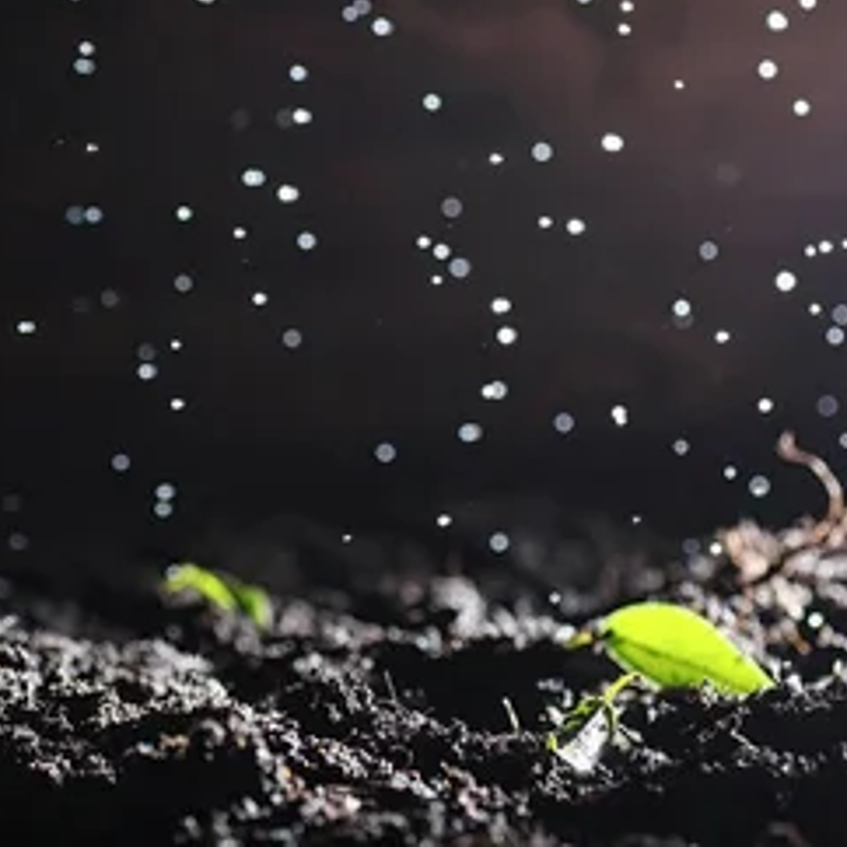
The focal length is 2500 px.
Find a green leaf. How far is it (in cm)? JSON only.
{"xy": [677, 649], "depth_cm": 53.7}
